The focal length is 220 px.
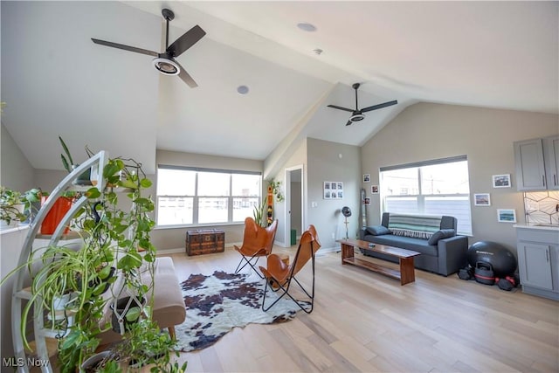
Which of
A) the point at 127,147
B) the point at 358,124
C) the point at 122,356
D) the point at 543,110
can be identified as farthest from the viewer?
the point at 358,124

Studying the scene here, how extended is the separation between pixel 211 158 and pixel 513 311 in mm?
6139

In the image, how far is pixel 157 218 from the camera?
17.2 feet

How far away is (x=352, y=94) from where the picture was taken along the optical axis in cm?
461

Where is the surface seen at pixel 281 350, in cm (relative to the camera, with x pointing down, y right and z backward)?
(146, 2, -193)

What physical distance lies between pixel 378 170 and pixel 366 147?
811 millimetres

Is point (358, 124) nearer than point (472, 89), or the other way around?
point (472, 89)

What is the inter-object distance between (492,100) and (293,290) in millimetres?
4088

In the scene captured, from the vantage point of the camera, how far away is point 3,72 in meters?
2.78

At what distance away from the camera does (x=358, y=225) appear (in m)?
6.09

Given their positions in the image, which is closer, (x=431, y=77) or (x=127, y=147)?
(x=431, y=77)

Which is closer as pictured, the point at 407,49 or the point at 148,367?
the point at 148,367

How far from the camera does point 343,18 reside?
1.82m

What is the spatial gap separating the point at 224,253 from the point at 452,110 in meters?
5.90

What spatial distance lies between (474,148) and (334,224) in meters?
3.25

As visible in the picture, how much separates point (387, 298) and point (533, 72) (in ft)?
9.31

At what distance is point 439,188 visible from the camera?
4738 millimetres

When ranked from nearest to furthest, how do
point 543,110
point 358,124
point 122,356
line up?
point 122,356 → point 543,110 → point 358,124

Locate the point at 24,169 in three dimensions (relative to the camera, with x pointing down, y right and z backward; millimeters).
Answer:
(-314, -4583, -3908)

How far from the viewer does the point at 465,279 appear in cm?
351

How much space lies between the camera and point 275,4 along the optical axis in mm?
1858

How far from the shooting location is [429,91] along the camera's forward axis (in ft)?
11.6

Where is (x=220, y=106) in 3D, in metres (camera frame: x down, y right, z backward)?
(-1.61, -1.18, -4.35)
